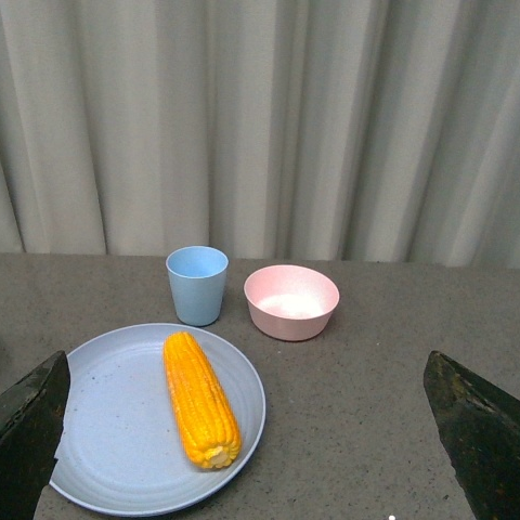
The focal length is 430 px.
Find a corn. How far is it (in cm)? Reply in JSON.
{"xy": [199, 398], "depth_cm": 39.1}
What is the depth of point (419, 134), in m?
0.605
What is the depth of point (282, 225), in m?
0.723
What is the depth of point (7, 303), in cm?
60.9
